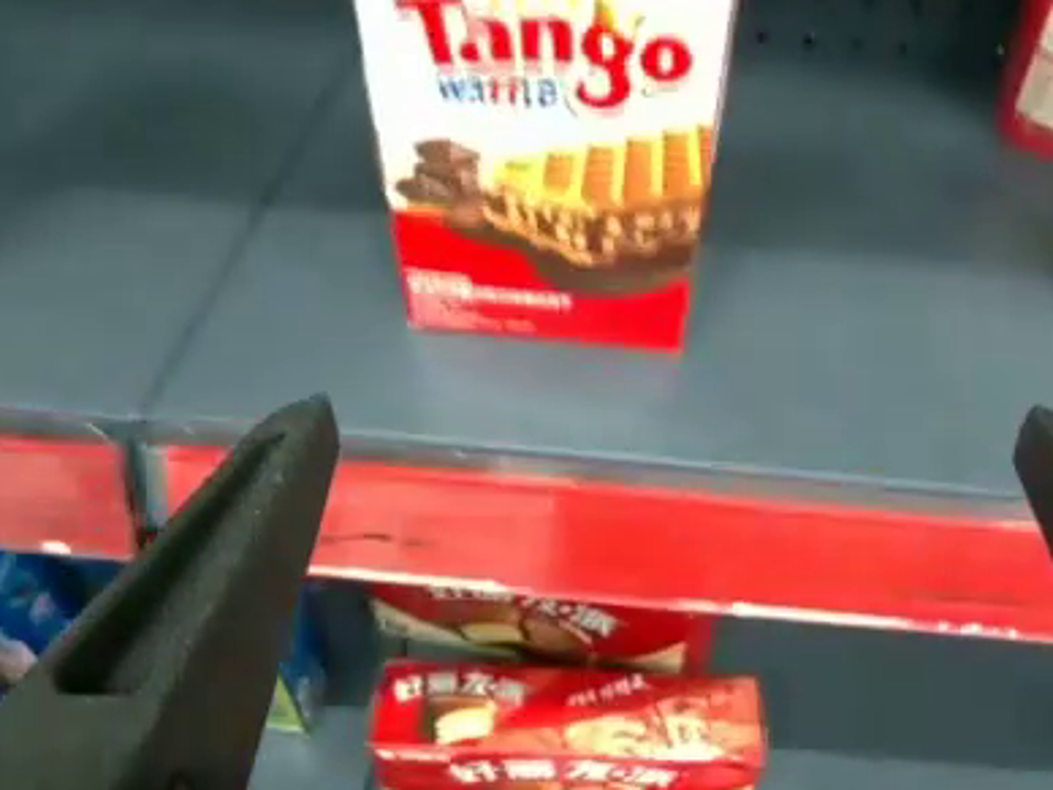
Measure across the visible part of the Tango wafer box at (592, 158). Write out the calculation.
Physical size ≈ 9.9 cm
Edge pixels: (381, 158), (712, 158)
Apparent size = 712 - 381 = 331 px
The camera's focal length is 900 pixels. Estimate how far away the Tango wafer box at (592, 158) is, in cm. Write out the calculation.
Distance = focal length × physical size / apparent size = 900 × 9.9 / 331 = 26.9 cm
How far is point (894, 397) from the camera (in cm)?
31.2
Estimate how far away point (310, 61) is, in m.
0.45
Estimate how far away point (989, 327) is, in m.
0.34
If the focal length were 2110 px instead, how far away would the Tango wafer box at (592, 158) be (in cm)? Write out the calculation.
Distance = focal length × physical size / apparent size = 2110 × 9.9 / 331 = 63.1 cm
